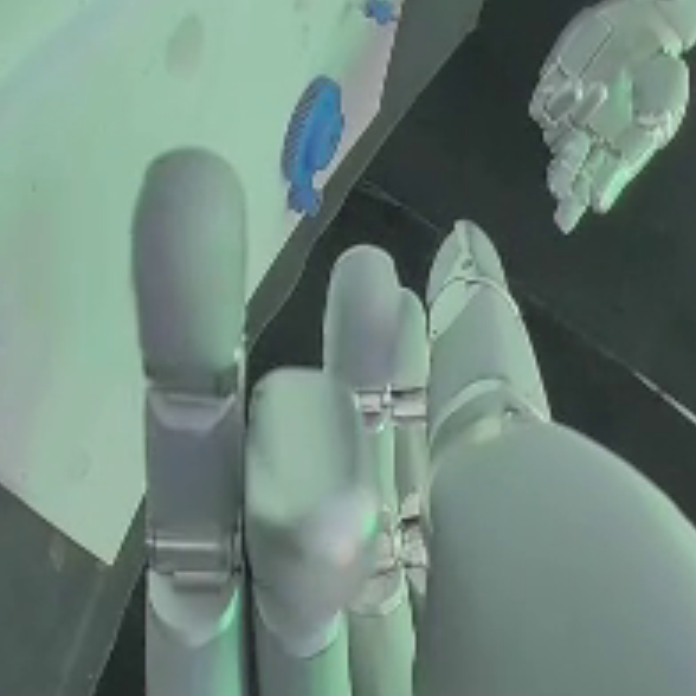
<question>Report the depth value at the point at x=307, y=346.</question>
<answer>0.901 meters, roughly.</answer>
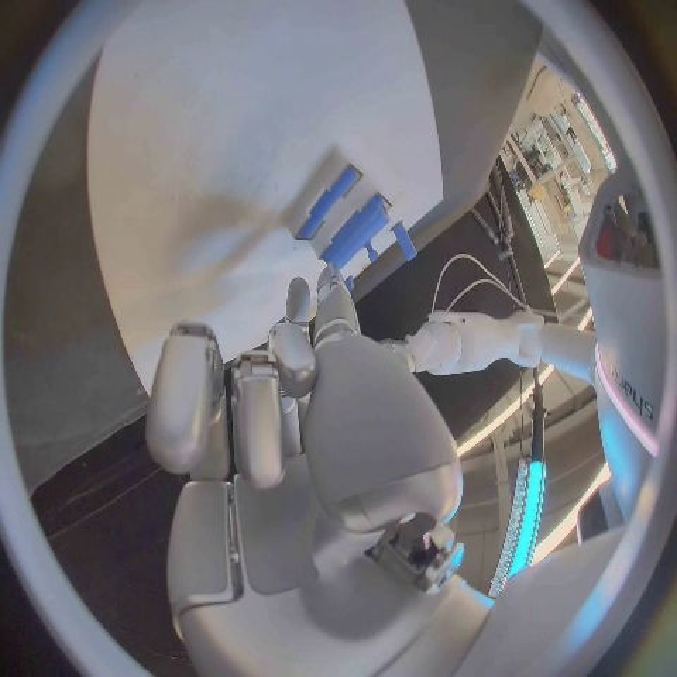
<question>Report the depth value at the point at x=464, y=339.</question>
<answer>0.334 meters, roughly.</answer>
